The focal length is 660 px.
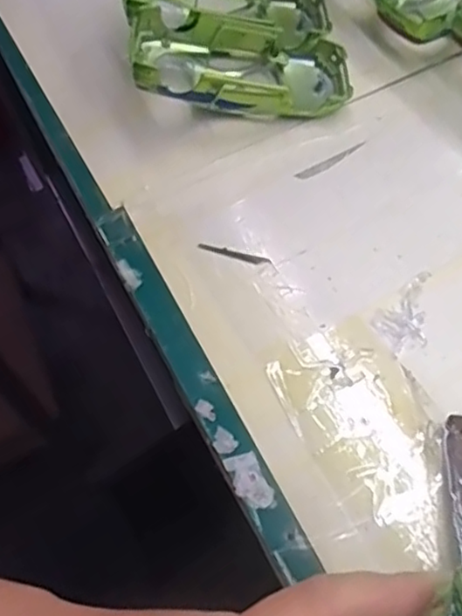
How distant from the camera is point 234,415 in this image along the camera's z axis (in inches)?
12.50

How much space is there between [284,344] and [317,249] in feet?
0.20

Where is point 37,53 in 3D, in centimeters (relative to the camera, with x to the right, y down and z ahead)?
(-12.7, -16.8, 43.8)

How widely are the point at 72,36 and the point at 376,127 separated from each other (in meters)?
0.22

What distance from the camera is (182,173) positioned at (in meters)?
0.39

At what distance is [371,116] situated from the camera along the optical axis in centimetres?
40.2

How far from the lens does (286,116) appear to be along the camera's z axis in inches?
15.86

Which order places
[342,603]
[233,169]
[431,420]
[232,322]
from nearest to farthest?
[342,603] → [431,420] → [232,322] → [233,169]

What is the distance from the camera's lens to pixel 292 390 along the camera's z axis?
12.67 inches

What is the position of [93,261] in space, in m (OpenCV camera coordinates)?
(-0.212, -0.072, 1.029)

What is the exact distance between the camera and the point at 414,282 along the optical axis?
13.56 inches

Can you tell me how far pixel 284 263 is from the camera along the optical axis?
35.4 cm

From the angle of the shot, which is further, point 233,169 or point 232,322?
point 233,169

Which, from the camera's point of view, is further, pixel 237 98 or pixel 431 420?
pixel 237 98

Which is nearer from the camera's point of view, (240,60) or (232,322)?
(232,322)

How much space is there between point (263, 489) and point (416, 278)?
0.447 ft

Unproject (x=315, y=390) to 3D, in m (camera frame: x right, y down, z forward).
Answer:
(0.041, 0.040, 0.321)

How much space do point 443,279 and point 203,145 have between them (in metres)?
0.16

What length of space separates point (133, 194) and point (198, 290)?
7.7cm

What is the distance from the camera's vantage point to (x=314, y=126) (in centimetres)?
39.9

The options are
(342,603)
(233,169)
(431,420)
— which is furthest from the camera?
(233,169)

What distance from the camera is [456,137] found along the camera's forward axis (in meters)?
0.39

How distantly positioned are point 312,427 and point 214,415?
0.05 meters
